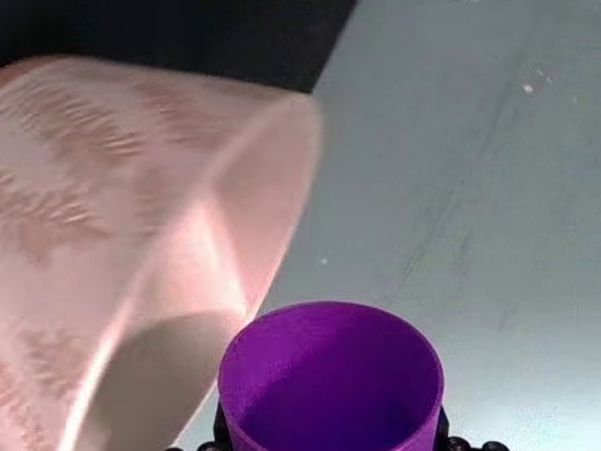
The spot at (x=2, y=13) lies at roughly 0.141 metres from the camera.
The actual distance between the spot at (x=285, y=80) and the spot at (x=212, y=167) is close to 0.276 metres.
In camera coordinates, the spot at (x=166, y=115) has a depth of 0.123 metres.
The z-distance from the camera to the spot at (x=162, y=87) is 0.135 metres.
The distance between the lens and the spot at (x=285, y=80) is 0.373 metres.
